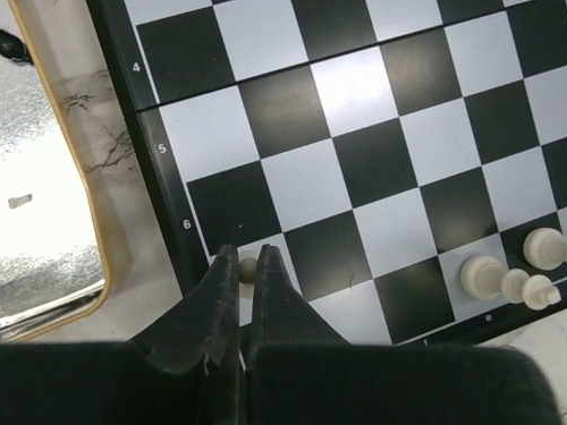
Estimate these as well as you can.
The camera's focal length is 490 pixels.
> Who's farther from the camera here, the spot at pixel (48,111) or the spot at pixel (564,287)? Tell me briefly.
The spot at pixel (564,287) is deeper.
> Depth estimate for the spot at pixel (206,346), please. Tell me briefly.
Roughly 8 cm.
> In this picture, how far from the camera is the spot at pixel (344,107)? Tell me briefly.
About 21 cm from the camera.
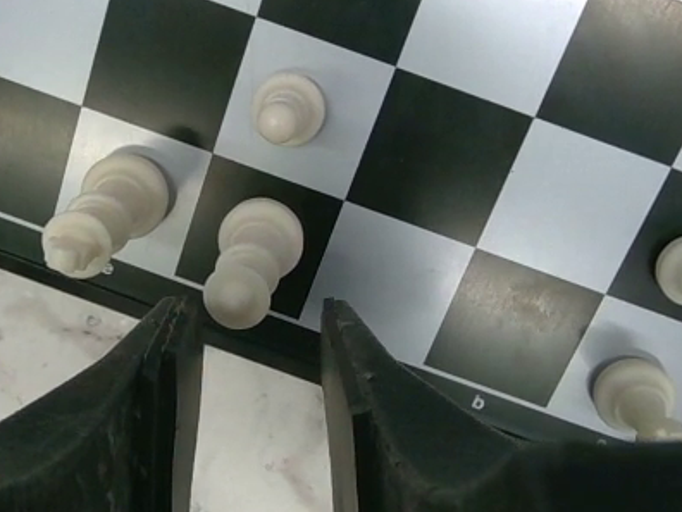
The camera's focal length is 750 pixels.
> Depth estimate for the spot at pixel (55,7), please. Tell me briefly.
Roughly 16 cm.
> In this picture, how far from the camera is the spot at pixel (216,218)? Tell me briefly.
About 17 cm from the camera.
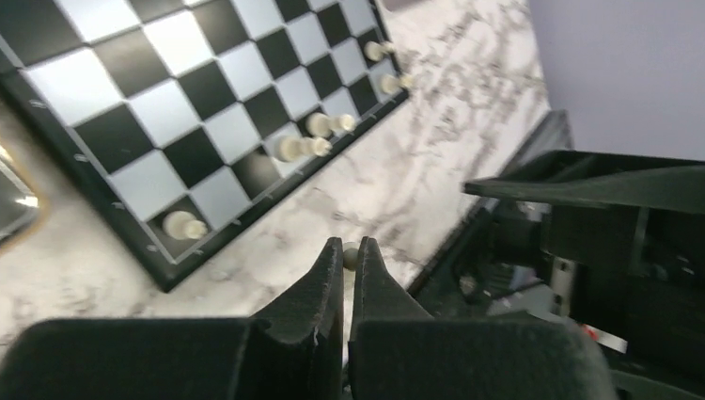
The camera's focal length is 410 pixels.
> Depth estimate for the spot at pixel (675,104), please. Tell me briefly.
Roughly 59 cm.
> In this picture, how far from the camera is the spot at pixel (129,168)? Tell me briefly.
About 24 cm from the camera.
